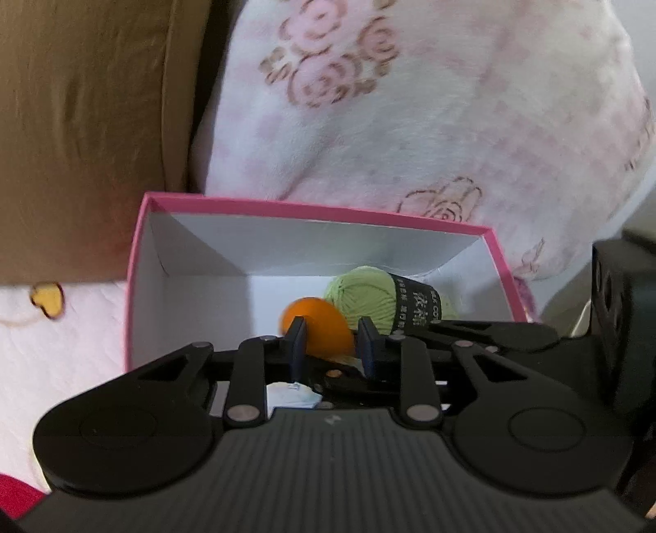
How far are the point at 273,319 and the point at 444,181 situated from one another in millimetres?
181

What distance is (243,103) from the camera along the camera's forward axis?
147 mm

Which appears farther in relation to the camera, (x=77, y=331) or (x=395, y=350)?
(x=77, y=331)

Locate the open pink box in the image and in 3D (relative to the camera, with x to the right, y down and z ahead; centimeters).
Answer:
[312, 211], at (-1.0, -2.8, 19.6)

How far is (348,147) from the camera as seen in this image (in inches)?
7.07

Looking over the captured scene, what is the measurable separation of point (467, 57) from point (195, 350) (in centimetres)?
19.9

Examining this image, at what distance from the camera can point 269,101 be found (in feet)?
0.48

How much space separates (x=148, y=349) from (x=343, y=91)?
190 millimetres

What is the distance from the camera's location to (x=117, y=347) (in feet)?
0.68

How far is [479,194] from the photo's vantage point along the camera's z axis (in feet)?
0.79

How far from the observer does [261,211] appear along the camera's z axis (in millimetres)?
185

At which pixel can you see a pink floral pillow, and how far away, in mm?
[410,103], 161 mm

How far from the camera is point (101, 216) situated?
6.25 inches

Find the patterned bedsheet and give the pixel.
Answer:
(62, 349)

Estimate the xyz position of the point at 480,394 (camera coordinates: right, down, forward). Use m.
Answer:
(0.037, 0.034, 0.063)

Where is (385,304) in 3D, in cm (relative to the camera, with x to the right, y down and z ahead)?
(4.2, 3.6, 22.0)

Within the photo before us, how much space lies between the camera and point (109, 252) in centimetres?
18.8

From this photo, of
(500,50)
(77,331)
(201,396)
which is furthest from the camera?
(77,331)

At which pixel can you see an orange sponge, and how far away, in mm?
[324, 328], 148 mm

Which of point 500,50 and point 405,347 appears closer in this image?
point 405,347

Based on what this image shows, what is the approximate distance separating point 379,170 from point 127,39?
17.2cm
